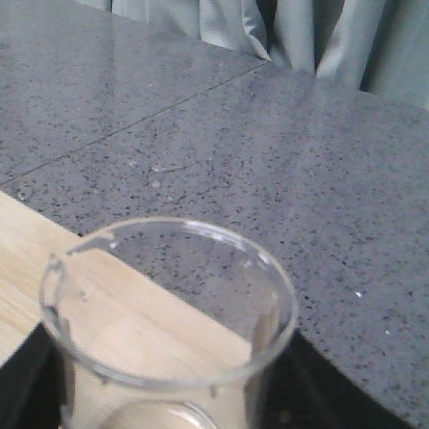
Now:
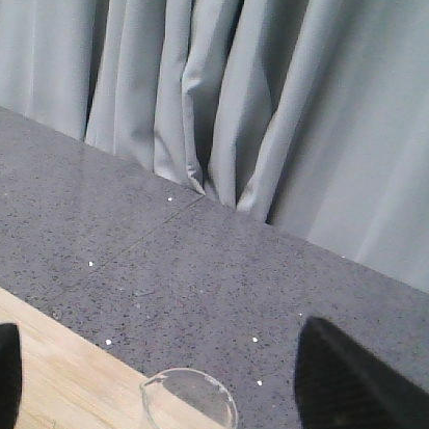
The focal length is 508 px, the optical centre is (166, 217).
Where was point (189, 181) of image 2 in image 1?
[248, 44]
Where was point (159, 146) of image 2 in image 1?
[206, 1]
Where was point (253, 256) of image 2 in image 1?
[342, 125]
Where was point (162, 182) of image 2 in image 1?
[210, 48]
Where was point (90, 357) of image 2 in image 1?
[50, 245]
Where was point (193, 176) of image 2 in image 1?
[253, 33]
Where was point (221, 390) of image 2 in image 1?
[275, 269]
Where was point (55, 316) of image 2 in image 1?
[21, 195]
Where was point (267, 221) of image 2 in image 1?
[362, 88]
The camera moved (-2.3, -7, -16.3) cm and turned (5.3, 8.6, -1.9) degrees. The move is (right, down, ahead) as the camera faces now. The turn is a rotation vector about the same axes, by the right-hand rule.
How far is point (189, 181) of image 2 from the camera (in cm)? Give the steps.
Match in image 1: (248, 44)
Lens distortion: small
Corrected for the turn = (248, 44) rotated by (-5.3, -8.6, 1.9) degrees = (175, 98)
Disparity in y = 98 - 181 = -83 px
Pixels from centre = 98 - 217 = -119 px
Depth = (focal length × move down - pixels from centre × move ahead) / disparity = (508 × (-7) - (-119) × (-16.3)) / (-83) = (-3556 - 1939.7) / (-83) = -5495.7 / (-83) = 66.2 cm
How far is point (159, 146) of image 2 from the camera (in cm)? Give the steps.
Match in image 1: (206, 1)
Lens distortion: small
Corrected for the turn = (206, 1) rotated by (-5.3, -8.6, 1.9) degrees = (136, 55)
Disparity in y = 55 - 146 = -91 px
Pixels from centre = 55 - 217 = -162 px
Depth = (focal length × move down - pixels from centre × move ahead) / disparity = (508 × (-7) - (-162) × (-16.3)) / (-91) = (-3556 - 2640.6) / (-91) = -6196.6 / (-91) = 68.1 cm
